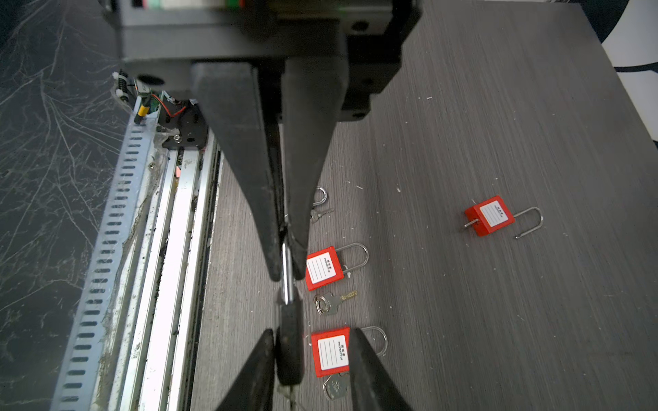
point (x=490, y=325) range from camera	28.5 cm
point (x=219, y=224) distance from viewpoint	31.1 cm
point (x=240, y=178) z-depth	8.3 cm
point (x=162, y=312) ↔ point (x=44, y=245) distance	17.2 cm
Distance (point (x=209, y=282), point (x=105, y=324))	11.7 cm
